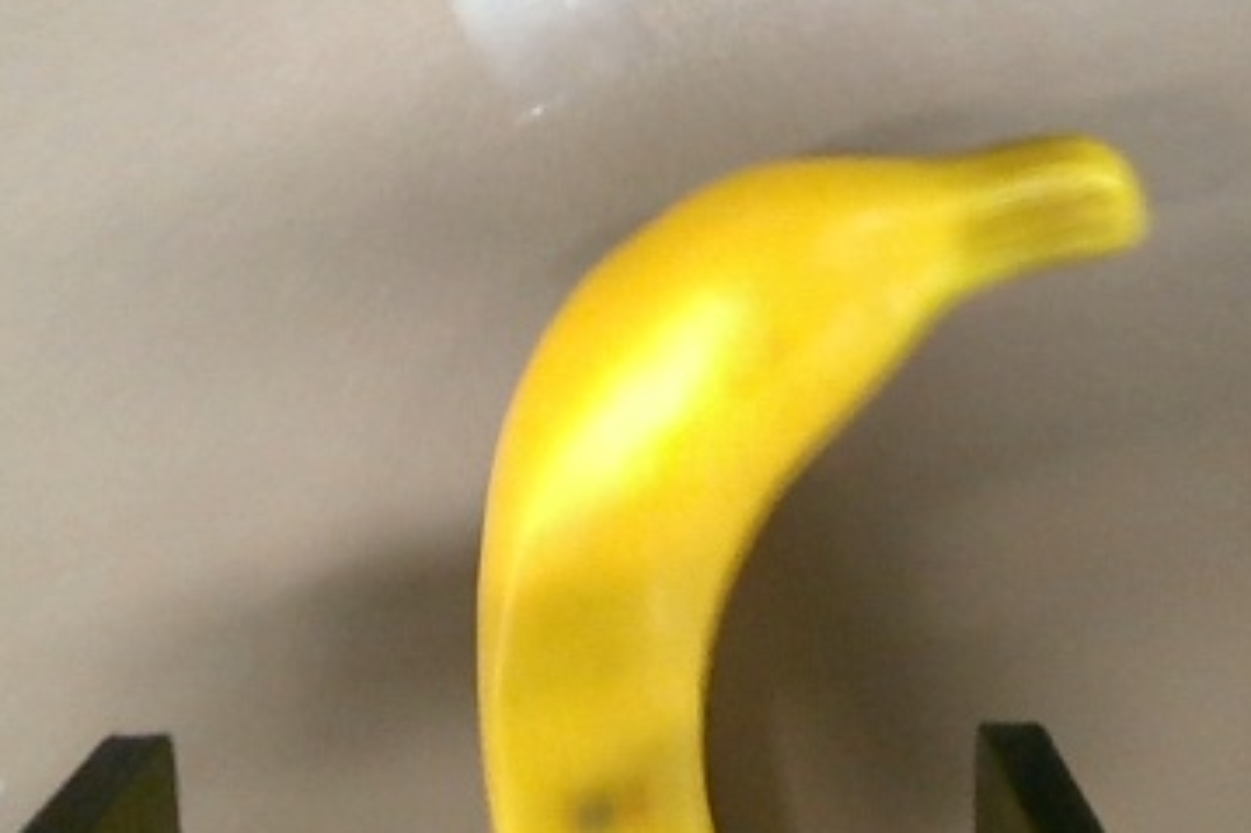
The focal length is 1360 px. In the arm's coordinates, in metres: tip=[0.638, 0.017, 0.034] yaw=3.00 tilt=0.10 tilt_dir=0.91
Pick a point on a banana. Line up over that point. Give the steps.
Banana: pixel (740, 329)
Going straight down, the gripper lands at: (594, 709)
Error right in the image: about 0.020 m
Error up in the image: about 0.049 m
Image right, in the arm's axes = (cos(yaw), sin(yaw)) = (cos(3.00), sin(3.00)) = (-0.990, 0.141)
Image up, in the arm's axes = (-sin(yaw), cos(yaw)) = (-0.141, -0.990)
Move = error right * image right + error up * image up = 0.020 * (-0.990, 0.141) + 0.049 * (-0.141, -0.990) = (-0.027, -0.046) m
Target = tip + move = (0.638, 0.017) + (-0.027, -0.046) = (0.611, -0.029) m
Distance to move = sqrt((-0.027)^2 + (-0.046)^2) = 0.053 m
Lined up before moving (within 0.02 m)? 0.053 >= 0.02, so no
